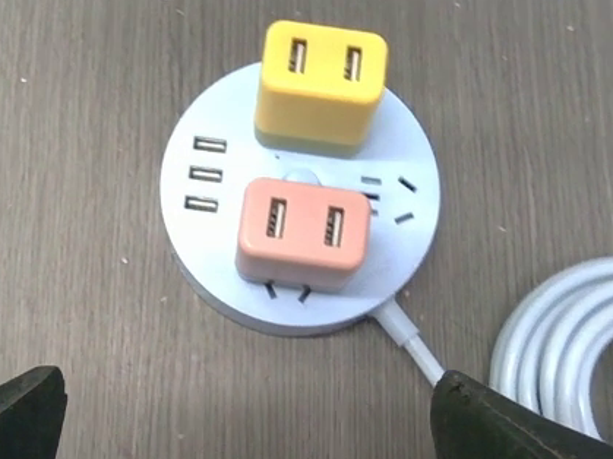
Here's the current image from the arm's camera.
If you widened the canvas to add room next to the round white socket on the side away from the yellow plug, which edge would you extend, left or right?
left
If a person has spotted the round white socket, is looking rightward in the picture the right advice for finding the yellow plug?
yes
